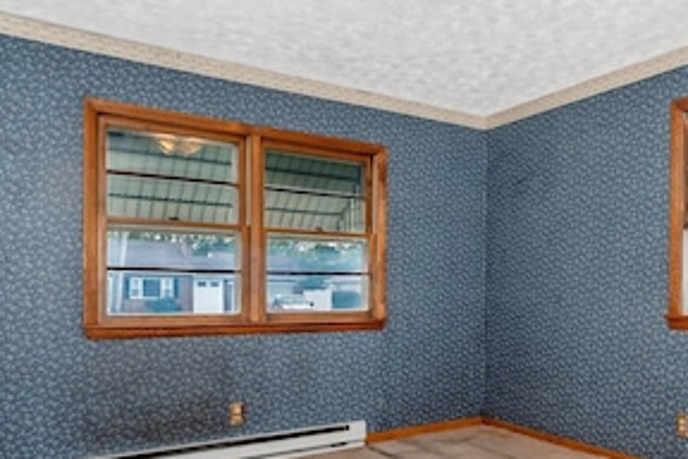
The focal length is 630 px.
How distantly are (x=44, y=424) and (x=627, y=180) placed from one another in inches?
147

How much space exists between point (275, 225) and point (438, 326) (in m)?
1.47

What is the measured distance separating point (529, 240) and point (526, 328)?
2.24 feet

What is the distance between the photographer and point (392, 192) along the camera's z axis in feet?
16.1

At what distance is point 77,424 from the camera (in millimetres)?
3893

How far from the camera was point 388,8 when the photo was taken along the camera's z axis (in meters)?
3.51

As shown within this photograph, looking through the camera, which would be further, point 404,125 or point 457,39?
point 404,125

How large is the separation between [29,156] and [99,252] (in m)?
0.59

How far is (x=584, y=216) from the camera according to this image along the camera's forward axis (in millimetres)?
4207

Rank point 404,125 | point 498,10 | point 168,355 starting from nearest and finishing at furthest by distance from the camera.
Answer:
point 498,10
point 168,355
point 404,125

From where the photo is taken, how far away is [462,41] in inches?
151

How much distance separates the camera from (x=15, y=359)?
3838mm

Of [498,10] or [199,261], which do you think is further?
[199,261]

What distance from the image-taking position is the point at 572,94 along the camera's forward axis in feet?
14.4

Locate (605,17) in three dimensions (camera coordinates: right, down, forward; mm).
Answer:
(1409, -1127, 3329)

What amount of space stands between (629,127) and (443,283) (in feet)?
6.13

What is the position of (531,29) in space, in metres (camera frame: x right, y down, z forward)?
(1.07, -1.11, 3.57)

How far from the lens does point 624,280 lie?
3.82 m

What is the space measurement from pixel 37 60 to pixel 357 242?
212cm

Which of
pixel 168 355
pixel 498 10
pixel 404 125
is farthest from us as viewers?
pixel 404 125

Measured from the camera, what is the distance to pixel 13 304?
153 inches

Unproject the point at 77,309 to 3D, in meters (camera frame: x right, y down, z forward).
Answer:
(-1.45, 0.49, 4.00)

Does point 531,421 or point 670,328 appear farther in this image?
point 531,421
